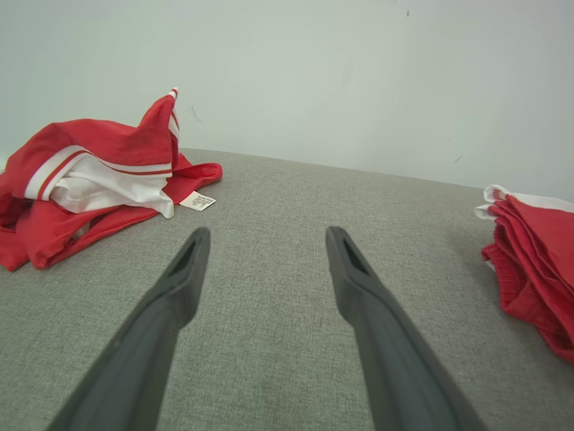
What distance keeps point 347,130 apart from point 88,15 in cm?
56.1

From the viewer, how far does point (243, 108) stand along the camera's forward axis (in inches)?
22.85

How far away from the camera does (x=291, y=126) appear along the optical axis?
0.592 meters

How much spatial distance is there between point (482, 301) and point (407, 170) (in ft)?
1.400

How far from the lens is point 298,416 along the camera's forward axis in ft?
0.532

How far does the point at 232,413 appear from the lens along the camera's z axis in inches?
6.27

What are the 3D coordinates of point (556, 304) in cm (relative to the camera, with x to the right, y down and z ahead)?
(17.3, 5.7, 19.4)

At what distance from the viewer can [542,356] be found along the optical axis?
0.677 ft

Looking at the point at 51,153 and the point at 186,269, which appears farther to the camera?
the point at 51,153

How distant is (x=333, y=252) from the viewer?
9.8 cm

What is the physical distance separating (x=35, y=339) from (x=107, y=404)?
18.9cm

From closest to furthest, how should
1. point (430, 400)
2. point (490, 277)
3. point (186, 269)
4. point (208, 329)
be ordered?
1. point (430, 400)
2. point (186, 269)
3. point (208, 329)
4. point (490, 277)

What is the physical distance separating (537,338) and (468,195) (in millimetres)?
242

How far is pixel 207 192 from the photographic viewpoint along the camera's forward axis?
0.331 metres

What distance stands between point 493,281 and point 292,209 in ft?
0.619

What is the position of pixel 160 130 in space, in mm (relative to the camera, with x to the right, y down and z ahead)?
(-105, -70, 231)

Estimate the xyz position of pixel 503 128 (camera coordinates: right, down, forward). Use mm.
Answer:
(409, -165, 568)

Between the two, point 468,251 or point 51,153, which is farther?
point 468,251

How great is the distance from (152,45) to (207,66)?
4.64 inches

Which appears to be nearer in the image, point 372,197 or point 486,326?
point 486,326

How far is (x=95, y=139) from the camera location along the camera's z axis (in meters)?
0.222

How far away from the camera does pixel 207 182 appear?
0.340 meters

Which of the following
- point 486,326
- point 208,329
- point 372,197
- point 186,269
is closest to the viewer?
point 186,269
